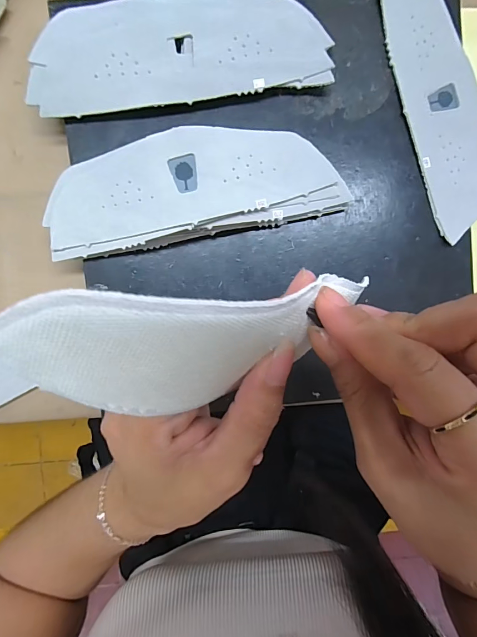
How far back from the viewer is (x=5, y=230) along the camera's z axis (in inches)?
11.29

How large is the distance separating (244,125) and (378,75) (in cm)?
10.7

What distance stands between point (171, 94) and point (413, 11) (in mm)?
187

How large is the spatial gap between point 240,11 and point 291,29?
36 millimetres

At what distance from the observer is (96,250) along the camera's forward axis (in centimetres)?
25.3

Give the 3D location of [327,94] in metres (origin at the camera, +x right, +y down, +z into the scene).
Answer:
(0.067, -0.167, 0.258)

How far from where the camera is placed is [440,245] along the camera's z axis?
0.267 metres

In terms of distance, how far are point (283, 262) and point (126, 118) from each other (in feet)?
0.505

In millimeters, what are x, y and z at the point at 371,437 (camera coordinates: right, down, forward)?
(50, 45, 131)

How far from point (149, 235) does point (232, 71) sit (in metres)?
0.128

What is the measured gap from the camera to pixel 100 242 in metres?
0.249

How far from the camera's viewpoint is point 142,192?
0.234 m

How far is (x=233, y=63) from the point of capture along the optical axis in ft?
0.792

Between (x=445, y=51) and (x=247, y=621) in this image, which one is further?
(x=445, y=51)

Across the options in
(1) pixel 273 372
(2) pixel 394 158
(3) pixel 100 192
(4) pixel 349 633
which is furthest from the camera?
(2) pixel 394 158

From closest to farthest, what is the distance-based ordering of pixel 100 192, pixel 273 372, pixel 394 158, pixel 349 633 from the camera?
pixel 273 372, pixel 349 633, pixel 100 192, pixel 394 158

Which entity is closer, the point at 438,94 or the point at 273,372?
the point at 273,372

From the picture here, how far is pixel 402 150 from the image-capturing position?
10.35 inches

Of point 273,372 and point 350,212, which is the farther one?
point 350,212

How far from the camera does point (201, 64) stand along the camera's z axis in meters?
0.242

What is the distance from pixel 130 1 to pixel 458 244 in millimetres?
293

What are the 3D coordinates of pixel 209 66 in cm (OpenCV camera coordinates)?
(-2.0, -17.4, 24.2)

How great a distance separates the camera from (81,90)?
24.2cm
